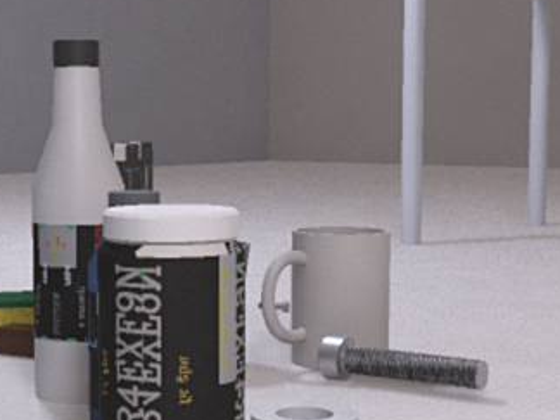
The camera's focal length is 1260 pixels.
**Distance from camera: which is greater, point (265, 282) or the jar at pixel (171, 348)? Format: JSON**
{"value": "point (265, 282)"}

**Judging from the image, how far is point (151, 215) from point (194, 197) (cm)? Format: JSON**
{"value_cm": 217.9}

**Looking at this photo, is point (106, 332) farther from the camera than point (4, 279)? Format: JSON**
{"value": false}

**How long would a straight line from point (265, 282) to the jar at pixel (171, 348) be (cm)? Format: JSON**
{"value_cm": 30.1}

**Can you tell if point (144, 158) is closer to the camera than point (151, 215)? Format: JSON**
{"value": false}

